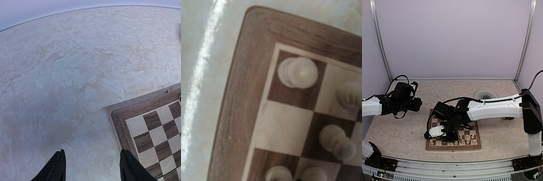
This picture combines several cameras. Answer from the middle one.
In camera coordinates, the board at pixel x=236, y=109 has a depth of 11.3 cm.
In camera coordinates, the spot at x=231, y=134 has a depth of 11.5 cm.
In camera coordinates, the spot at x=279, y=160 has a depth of 11.8 cm.
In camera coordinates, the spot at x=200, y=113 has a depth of 13.7 cm.
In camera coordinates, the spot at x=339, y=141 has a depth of 9.7 cm.
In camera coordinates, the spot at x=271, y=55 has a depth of 11.1 cm.
